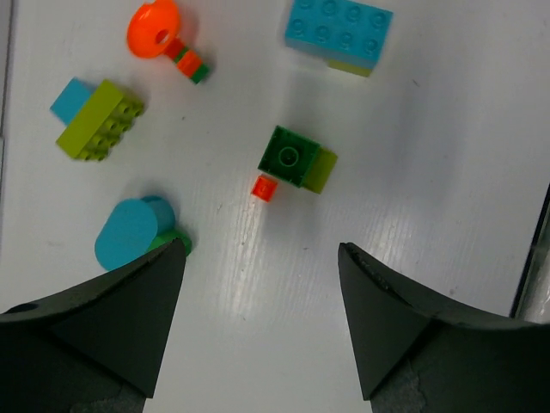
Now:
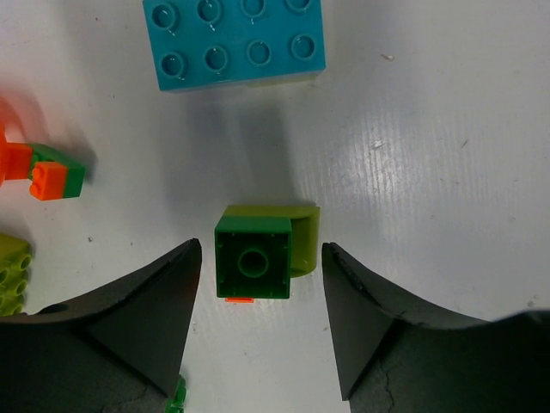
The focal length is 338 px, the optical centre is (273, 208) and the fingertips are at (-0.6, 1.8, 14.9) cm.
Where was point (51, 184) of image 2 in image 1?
[189, 66]
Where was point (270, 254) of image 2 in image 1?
[300, 154]
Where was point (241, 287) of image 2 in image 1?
[274, 168]
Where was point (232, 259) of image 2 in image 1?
[277, 148]
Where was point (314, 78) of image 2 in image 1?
[367, 75]
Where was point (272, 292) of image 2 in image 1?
[291, 179]
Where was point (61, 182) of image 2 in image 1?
[194, 69]
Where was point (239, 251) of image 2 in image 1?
[283, 145]
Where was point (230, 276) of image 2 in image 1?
[271, 158]
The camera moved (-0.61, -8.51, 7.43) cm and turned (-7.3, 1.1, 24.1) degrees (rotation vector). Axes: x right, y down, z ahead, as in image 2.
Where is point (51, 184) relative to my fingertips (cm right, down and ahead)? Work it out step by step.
Same point in image 1: (189, 66)
Lens distortion: small
Without the rotation = (189, 66) rotated by (7.3, -1.1, -24.1) degrees = (114, 65)
Shift in y = 65 − 184 = -119 px
Pixels from centre = 65 − 208 = -143 px
Depth = (focal length × move down − pixels from centre × move ahead) / shift = (338 × (-8.51) − (-143) × 7.43) / (-119) = (-2876.38 − (-1062.49)) / (-119) = -1813.89 / (-119) = 15.2 cm
Right of the camera ≈ -10.1 cm
Down from the camera ≈ -1.1 cm
From the fingertips = (right, down, depth) − fingertips = (-10.1, -1.1, 15.2) − (-0.6, 1.8, 14.9) = (-9.5, -2.9, 0.3) cm
Would closing now pinch that exact spot? no
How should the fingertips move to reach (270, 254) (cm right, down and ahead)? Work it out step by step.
Same point in image 1: (300, 154)
Lens distortion: small
Without the rotation = (300, 154) rotated by (7.3, -1.1, -24.1) degrees = (260, 105)
Shift in y = 105 − 254 = -149 px
Pixels from centre = 105 − 208 = -103 px
Depth = (focal length × move down − pixels from centre × move ahead) / shift = (338 × (-8.51) − (-103) × 7.43) / (-149) = (-2876.38 − (-765.29)) / (-149) = -2111.09 / (-149) = 14.2 cm
Right of the camera = (x − centre x) × depth / focal length = (270 − 273) × 14.2 / 338 = -0.1 cm
Down from the camera = (y − centre y) × depth / focal length = (254 − 208) × 14.2 / 338 = 1.9 cm
From the fingertips = (right, down, depth) − fingertips = (-0.1, 1.9, 14.2) − (-0.6, 1.8, 14.9) = (0.5, 0.1, -0.7) cm
Would closing now pinch that exact spot? yes
